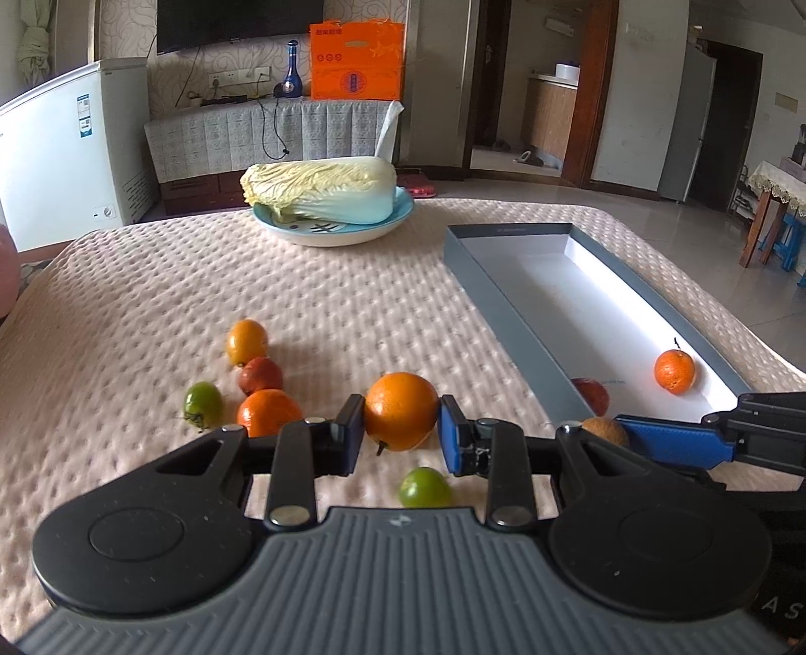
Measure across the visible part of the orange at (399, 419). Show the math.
Actual size ≈ 3.2 cm
Opposite edges: (397, 451), (404, 372)
Size in pixels = √((404 − 397)² + (451 − 372)²) = 79 px
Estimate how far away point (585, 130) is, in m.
2.198
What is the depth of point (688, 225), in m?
2.243
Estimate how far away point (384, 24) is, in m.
1.226
